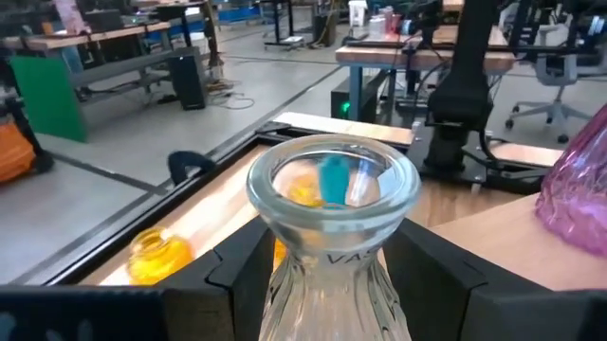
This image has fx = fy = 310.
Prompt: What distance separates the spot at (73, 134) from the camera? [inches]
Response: 101.7 in.

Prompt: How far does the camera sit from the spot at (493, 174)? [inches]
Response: 16.9 in.

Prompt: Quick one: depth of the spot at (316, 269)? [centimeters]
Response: 9.1 cm.

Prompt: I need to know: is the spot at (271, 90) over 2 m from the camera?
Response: Yep.

